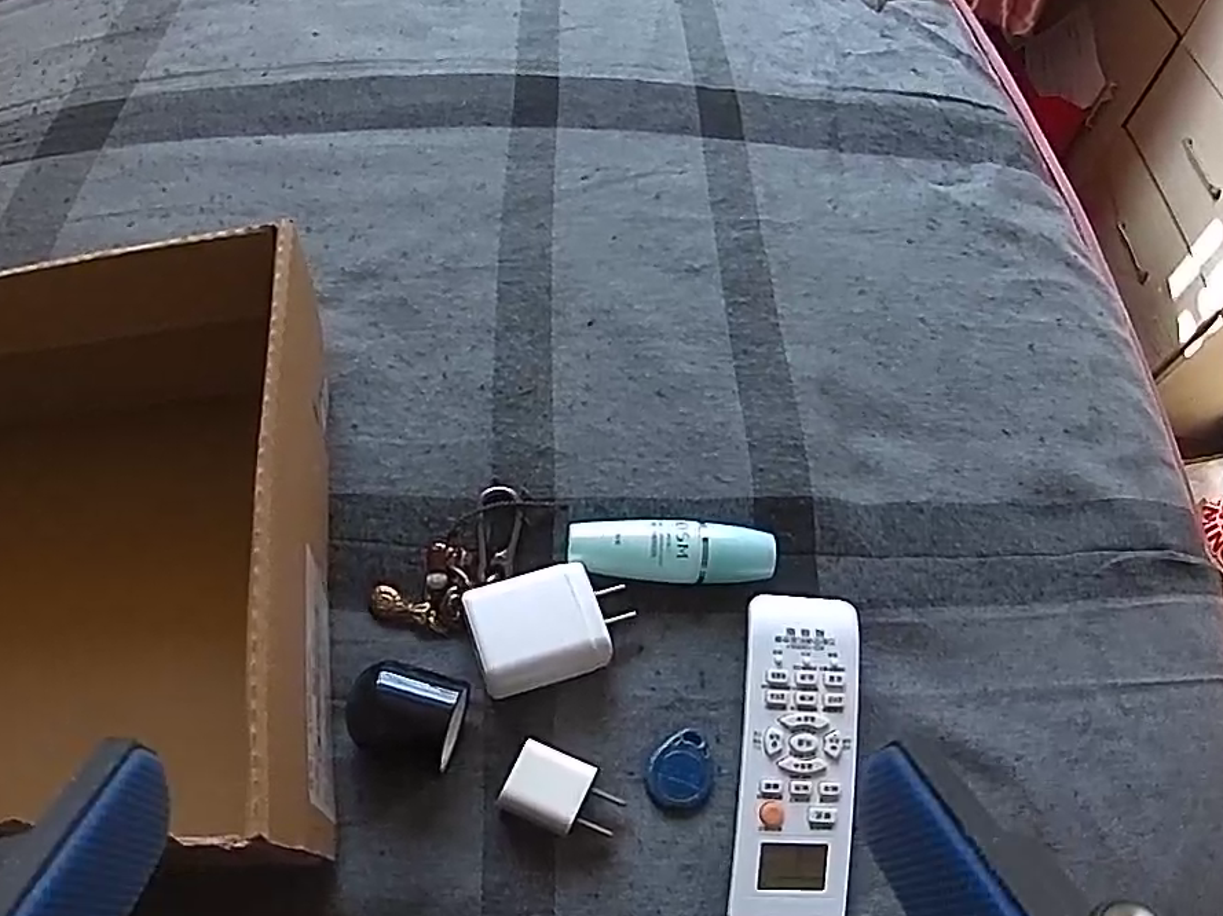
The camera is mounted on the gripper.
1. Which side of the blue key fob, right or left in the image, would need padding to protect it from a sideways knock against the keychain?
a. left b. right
a
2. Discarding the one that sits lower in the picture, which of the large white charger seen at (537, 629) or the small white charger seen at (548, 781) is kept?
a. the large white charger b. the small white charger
a
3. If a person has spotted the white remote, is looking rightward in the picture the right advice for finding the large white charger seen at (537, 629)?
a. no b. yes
a
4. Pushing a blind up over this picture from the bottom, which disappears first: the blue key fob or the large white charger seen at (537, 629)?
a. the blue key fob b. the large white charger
a
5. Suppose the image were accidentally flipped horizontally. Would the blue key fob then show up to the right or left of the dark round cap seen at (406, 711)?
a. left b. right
a
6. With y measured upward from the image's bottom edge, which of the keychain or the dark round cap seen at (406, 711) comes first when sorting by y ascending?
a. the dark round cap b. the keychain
a
